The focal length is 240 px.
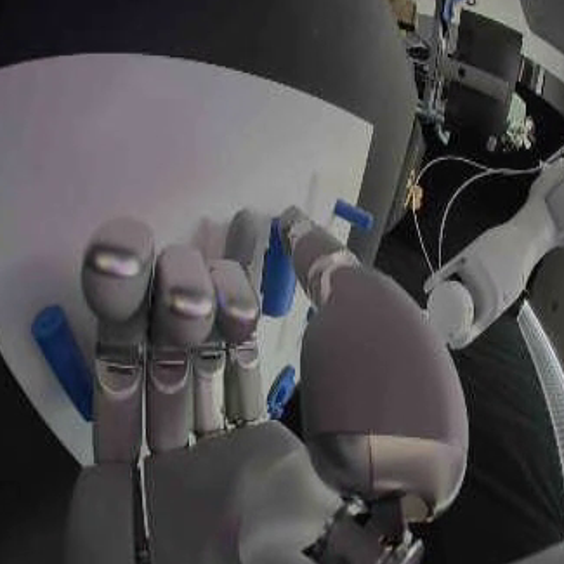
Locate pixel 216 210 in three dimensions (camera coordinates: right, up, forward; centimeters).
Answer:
(-3.7, 3.3, 12.8)

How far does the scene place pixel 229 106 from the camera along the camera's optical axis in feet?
0.355

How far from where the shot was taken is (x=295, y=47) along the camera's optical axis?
0.128 metres

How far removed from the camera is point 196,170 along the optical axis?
10.8 centimetres

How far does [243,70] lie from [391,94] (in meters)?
0.333

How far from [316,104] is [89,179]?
0.166 meters

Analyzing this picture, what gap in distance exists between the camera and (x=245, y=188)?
0.140 metres

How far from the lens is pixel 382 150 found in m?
0.371

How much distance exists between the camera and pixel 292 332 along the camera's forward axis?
1.004 ft

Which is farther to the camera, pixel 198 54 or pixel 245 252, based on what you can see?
pixel 245 252

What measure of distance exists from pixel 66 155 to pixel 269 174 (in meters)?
0.121

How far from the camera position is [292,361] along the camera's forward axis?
0.364 meters

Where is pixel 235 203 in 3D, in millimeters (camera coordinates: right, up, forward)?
(-28, 38, 138)

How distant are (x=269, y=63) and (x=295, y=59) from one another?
28 millimetres

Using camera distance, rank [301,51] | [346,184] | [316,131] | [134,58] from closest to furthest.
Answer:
[134,58], [301,51], [316,131], [346,184]

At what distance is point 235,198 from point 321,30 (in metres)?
0.129

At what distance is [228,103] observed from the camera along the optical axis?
10.7 cm

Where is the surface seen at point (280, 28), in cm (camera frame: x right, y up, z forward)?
(0.2, 12.4, 11.2)

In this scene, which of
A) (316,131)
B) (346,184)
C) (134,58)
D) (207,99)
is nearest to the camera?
(134,58)

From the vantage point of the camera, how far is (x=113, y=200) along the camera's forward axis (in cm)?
7.8

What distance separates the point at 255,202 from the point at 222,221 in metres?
0.029

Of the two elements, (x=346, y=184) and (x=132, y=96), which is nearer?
(x=132, y=96)

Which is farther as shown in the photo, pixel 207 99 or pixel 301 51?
pixel 301 51
